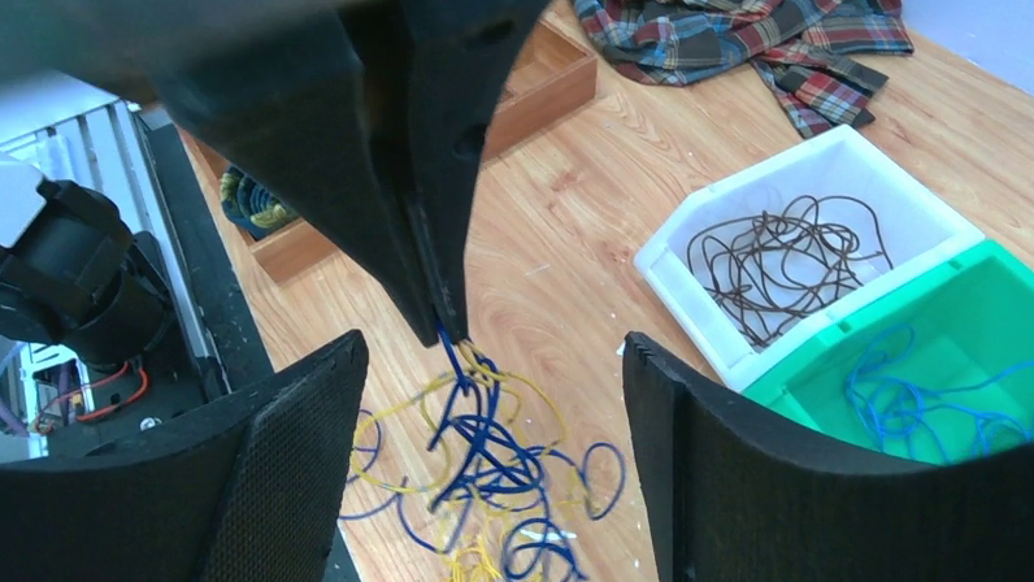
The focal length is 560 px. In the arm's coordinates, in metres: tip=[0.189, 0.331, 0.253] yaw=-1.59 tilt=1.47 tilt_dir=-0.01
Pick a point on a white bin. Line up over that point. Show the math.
White bin: pixel (834, 165)
Spot straight below the gripper: (496, 345)
Gap right in the image ≈ 0.231 m
Gap up in the image ≈ 0.231 m
Image right, in the arm's axes = (cos(yaw), sin(yaw)) = (cos(-1.59), sin(-1.59)) = (-0.019, -1.000)
Image up, in the arm's axes = (-sin(yaw), cos(yaw)) = (1.000, -0.019)
Move = gap right × image right + gap up × image up = 0.231 × (-0.019, -1.000) + 0.231 × (1.000, -0.019) = (0.227, -0.235) m
Goal = tip + move = (0.189, 0.331) + (0.227, -0.235) = (0.416, 0.096) m
Distance to move = √(0.227² + (-0.235)²) = 0.327 m
Lined up to begin with (within 0.02 m)? 0.327 ≥ 0.02, so no
